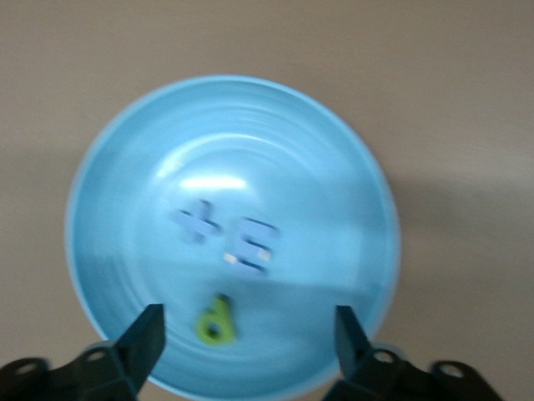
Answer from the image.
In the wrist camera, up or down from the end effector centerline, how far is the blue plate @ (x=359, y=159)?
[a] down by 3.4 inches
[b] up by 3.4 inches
[b]
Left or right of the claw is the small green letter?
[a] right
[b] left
[b]
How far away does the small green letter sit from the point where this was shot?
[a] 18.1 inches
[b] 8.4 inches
[b]
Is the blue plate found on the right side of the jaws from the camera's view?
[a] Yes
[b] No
[a]
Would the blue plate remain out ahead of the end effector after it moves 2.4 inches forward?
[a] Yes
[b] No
[b]
